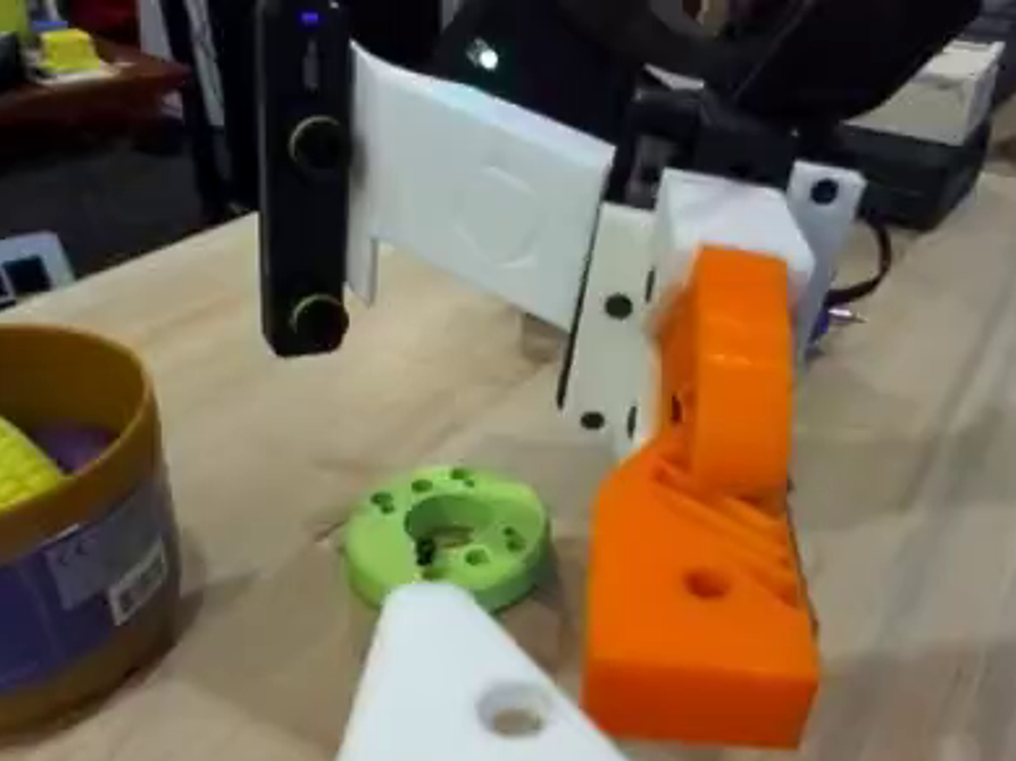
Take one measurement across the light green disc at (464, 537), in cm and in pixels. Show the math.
Physical span ≈ 8.8 cm
Endpoints: (342, 535), (550, 540)
Span in pixels = √((550 - 342)² + (540 - 535)²) = 208 px
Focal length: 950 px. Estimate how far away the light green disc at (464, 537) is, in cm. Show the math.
Depth = focal length · physical span / span in pixels = 950 · 8.8 / 208 = 40.2 cm
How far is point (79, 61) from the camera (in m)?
1.405
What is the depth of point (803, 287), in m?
0.205
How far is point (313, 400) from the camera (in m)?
0.525
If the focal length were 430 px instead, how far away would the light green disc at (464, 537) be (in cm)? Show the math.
Depth = focal length · physical span / span in pixels = 430 · 8.8 / 208 = 18.2 cm
